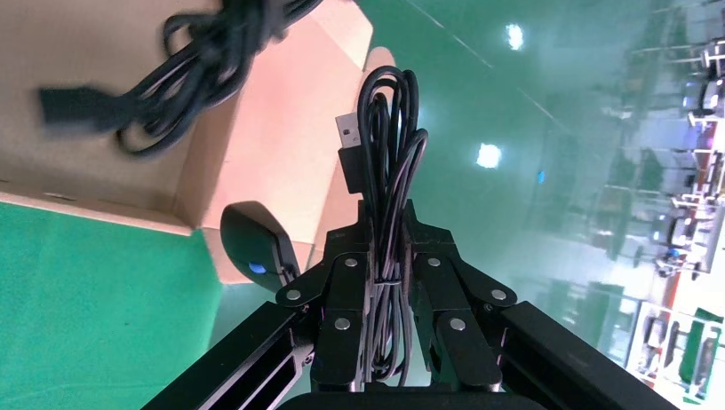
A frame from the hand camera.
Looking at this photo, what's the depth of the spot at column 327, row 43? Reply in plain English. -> 429 mm or so.
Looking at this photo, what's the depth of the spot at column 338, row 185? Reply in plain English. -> 493 mm or so.
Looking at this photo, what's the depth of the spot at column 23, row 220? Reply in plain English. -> 291 mm or so.
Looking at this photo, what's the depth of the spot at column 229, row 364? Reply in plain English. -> 79 mm or so.
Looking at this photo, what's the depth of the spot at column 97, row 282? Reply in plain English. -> 329 mm or so.
